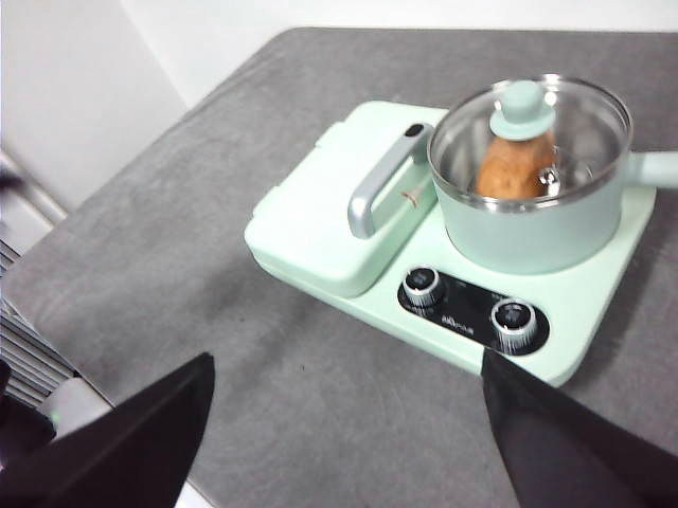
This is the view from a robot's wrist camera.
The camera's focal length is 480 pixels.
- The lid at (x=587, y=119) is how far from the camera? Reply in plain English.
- Looking through the camera, the lid at (x=587, y=119) is about 40.6 cm away.
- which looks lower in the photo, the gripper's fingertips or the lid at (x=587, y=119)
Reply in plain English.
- The gripper's fingertips are lower in the photo.
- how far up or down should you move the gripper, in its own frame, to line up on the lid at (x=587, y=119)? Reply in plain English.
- In the gripper frame, the vertical correction needed to align with the lid at (x=587, y=119) is 3.1 cm up.
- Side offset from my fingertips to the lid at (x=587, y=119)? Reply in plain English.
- The arm's lateral step to align the jaws with the lid at (x=587, y=119) is 20.3 cm to the right.
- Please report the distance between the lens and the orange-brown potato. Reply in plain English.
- The estimated depth of the orange-brown potato from the camera is 38.9 cm.
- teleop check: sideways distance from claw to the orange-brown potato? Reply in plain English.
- Measured sideways from the fingers, the position of the orange-brown potato is 13.4 cm to the right.
